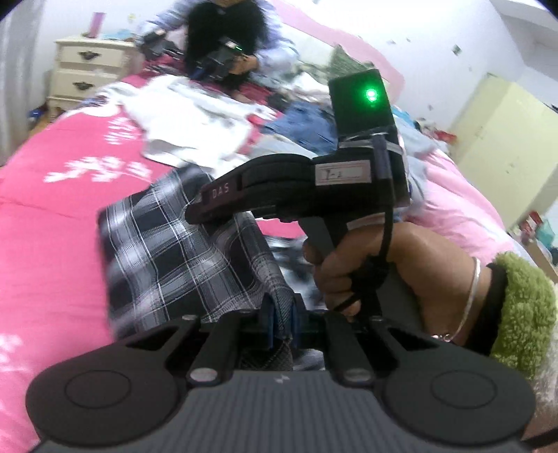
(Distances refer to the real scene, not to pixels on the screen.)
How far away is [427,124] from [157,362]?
2.225 m

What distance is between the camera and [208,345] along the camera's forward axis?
0.073 metres

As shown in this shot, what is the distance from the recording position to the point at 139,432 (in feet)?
0.117

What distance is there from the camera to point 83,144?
390 mm

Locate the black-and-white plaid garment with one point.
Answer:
(181, 258)

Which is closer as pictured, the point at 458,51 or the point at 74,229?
the point at 74,229

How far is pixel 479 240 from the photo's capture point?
56.6 centimetres

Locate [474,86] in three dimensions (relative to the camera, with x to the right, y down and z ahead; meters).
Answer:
(1.604, -1.227, 1.455)

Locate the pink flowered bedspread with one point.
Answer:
(52, 244)

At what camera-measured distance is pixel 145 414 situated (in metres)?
0.041

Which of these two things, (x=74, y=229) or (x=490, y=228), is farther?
(x=490, y=228)

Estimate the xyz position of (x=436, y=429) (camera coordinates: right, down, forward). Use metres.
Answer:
(0.032, 0.039, 0.035)

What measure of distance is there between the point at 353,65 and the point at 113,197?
1.548 meters

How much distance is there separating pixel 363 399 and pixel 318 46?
1748 mm

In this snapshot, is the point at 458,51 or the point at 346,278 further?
the point at 458,51

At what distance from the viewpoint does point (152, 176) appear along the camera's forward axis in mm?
415

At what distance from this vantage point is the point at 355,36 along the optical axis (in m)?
1.268

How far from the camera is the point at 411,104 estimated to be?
161.1 cm

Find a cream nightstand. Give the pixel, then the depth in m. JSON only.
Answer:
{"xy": [87, 70], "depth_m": 0.948}

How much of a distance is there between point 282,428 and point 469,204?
2.780 ft
